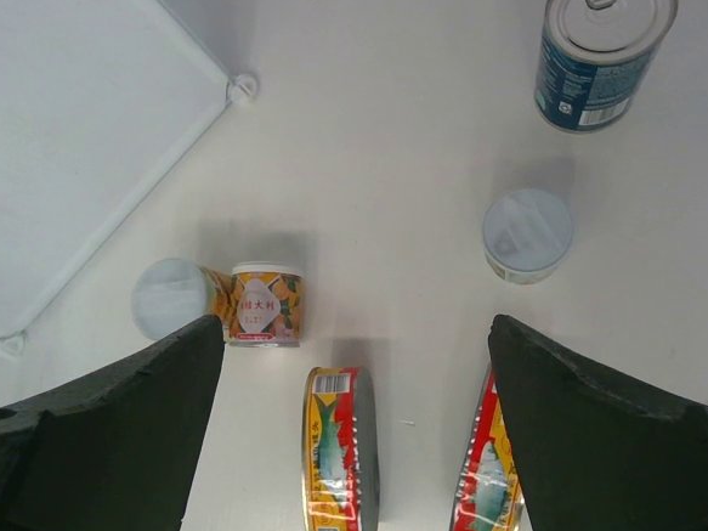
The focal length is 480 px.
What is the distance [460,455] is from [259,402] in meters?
0.196

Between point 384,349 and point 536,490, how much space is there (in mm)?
332

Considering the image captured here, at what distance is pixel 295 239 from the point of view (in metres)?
0.487

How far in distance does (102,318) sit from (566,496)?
21.66 inches

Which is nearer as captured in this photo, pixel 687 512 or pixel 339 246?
pixel 687 512

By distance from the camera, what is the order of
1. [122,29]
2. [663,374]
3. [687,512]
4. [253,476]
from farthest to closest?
1. [253,476]
2. [122,29]
3. [663,374]
4. [687,512]

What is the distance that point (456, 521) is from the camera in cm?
33.5

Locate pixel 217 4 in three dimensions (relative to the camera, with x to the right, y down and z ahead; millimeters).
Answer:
(-168, -321, 584)

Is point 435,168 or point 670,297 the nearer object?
point 670,297

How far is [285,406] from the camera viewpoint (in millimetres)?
454

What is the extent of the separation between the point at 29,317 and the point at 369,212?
0.416m

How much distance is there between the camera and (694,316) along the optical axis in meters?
0.373

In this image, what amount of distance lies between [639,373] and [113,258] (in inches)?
21.45

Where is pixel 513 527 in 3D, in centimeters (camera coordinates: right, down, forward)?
(11.0, 18.1, 32.1)

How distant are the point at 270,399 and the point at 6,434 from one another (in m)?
0.414

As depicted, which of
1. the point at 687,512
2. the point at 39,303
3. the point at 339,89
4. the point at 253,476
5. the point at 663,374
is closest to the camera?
the point at 687,512

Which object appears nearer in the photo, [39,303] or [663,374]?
[663,374]

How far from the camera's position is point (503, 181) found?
17.30 inches

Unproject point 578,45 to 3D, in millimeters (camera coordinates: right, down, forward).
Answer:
(161, -158, 336)

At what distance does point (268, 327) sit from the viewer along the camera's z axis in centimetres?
41.2

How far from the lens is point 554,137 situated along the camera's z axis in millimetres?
434

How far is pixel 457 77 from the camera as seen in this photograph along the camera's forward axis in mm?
474

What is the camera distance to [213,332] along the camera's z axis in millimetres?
140
